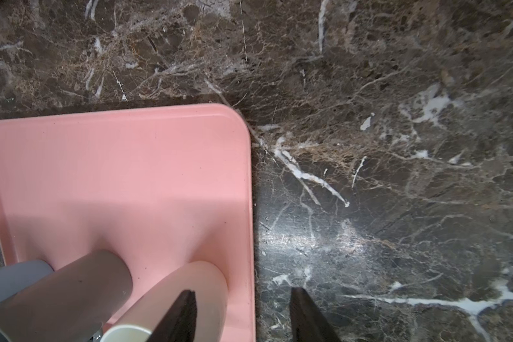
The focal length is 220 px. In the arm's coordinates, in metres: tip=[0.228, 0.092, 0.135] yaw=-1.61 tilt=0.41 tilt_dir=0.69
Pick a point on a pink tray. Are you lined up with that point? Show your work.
Pink tray: pixel (132, 182)
Going straight down, the gripper lands at: (277, 209)
Offset right in the image ≈ -0.167 m
Offset up in the image ≈ 0.016 m
Image right, in the arm's axes = (cos(yaw), sin(yaw)) = (cos(-1.61), sin(-1.61)) = (-0.039, -0.999)
Image up, in the arm's axes = (-sin(yaw), cos(yaw)) = (0.999, -0.039)
Move = offset right × image right + offset up × image up = -0.167 × (-0.039, -0.999) + 0.016 × (0.999, -0.039) = (0.022, 0.166) m
New position = tip + move = (0.228, 0.092) + (0.022, 0.166) = (0.250, 0.258) m
Length of the move = √(0.022² + 0.166²) = 0.167 m
Lined up (within 0.02 m)? 0.167 ≥ 0.02, so no
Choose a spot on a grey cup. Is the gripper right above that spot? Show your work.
Grey cup: pixel (30, 333)
Going straight down, the gripper lands at: (277, 209)
Offset right in the image ≈ -0.187 m
Offset up in the image ≈ -0.083 m
Image right, in the arm's axes = (cos(yaw), sin(yaw)) = (cos(-1.61), sin(-1.61)) = (-0.039, -0.999)
Image up, in the arm's axes = (-sin(yaw), cos(yaw)) = (0.999, -0.039)
Move = offset right × image right + offset up × image up = -0.187 × (-0.039, -0.999) + (-0.083) × (0.999, -0.039) = (-0.076, 0.190) m
New position = tip + move = (0.228, 0.092) + (-0.076, 0.190) = (0.152, 0.282) m
Length of the move = √((-0.076)² + 0.190²) = 0.205 m
Lined up (within 0.02 m)? 0.205 ≥ 0.02, so no
